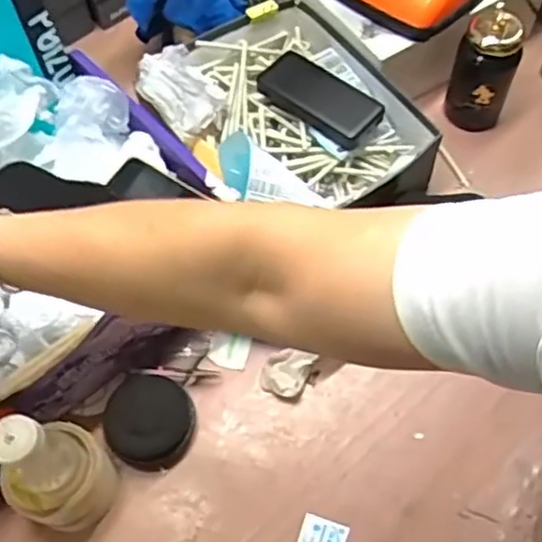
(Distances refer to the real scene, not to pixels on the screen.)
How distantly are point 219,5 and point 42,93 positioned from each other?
0.276 metres

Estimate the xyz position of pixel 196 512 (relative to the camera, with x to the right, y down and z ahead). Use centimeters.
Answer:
(-7.6, 24.8, 68.6)

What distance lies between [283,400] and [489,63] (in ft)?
1.539

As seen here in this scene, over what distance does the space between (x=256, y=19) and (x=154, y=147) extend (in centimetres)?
27.8

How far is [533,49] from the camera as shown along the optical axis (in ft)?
3.249

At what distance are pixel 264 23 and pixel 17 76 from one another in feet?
1.115

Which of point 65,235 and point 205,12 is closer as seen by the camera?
point 65,235

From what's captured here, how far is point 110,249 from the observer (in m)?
0.409

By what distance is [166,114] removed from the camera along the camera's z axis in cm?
80.8

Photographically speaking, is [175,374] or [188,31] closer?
[175,374]

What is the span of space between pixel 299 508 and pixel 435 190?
43.1cm

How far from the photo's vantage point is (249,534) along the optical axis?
0.662 metres

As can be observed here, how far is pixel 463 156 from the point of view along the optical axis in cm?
86.8

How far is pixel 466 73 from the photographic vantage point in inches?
33.51

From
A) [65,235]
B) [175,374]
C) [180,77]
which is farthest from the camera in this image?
[180,77]

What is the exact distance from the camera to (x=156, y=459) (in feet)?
2.246

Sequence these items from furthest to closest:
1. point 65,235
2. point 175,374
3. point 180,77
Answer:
point 180,77, point 175,374, point 65,235

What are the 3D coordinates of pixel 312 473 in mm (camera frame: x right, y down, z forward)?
(43, 208, 683)

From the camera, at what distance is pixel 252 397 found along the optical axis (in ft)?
2.405

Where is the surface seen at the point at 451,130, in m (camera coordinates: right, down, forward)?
(0.241, -0.186, 0.889)

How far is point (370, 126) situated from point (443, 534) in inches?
18.51

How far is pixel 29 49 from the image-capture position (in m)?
0.731
